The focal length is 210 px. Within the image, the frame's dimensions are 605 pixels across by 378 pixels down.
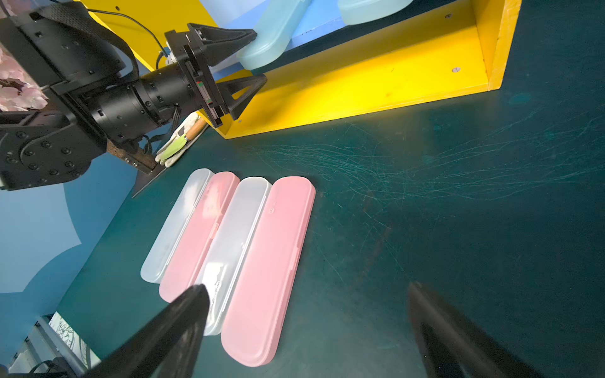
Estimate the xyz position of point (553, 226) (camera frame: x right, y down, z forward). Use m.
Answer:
(0.218, 0.040, 0.184)

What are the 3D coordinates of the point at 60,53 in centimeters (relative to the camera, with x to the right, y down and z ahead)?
(-24.3, -11.5, 21.1)

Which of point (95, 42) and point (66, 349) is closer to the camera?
point (95, 42)

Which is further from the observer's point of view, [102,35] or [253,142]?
[253,142]

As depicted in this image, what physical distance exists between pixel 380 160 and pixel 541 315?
195 mm

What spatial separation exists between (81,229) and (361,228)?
2.511ft

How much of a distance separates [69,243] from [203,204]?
478mm

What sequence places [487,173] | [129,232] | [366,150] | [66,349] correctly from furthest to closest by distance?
[129,232] → [66,349] → [366,150] → [487,173]

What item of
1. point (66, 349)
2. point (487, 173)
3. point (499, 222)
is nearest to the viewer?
point (499, 222)

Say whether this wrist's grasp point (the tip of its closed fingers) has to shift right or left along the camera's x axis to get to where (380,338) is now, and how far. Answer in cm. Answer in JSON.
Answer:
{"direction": "right", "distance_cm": 6.9}

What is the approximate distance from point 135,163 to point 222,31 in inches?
20.25

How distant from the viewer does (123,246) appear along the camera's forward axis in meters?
0.517

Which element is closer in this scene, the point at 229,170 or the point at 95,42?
the point at 95,42

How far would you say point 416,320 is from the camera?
3.40 inches

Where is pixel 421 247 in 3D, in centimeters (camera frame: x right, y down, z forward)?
(12.4, 6.8, 22.2)

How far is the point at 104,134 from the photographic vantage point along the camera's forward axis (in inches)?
10.16

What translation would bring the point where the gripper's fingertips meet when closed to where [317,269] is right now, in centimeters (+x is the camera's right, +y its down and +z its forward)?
(1.4, 5.5, 16.9)

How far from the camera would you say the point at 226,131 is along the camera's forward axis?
0.522 m

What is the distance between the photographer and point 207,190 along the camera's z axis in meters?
0.429

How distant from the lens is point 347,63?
42.7cm

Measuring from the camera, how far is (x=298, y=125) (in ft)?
1.371

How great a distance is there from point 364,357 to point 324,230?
5.07 inches

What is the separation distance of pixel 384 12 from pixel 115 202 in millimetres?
810

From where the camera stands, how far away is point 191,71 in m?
0.257

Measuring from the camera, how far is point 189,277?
1.106 ft

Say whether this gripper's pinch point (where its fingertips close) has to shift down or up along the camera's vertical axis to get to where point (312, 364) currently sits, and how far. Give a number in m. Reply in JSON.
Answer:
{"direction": "down", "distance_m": 0.127}

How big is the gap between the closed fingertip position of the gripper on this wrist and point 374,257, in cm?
16.6
